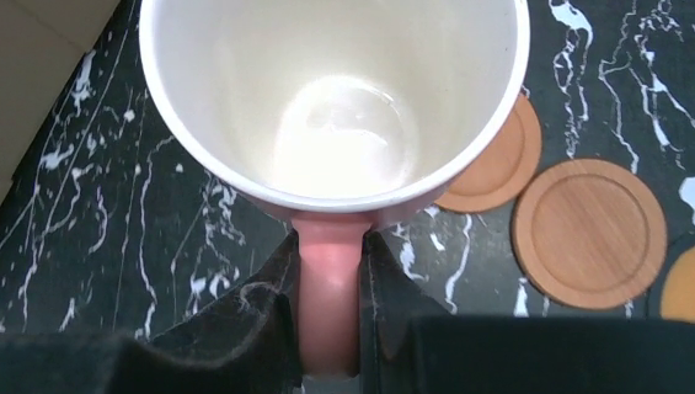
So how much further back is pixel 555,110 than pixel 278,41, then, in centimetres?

18.0

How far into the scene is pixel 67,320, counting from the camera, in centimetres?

33.0

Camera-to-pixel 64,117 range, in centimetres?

34.6

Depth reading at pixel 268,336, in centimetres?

7.7

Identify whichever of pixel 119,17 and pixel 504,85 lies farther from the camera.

pixel 119,17

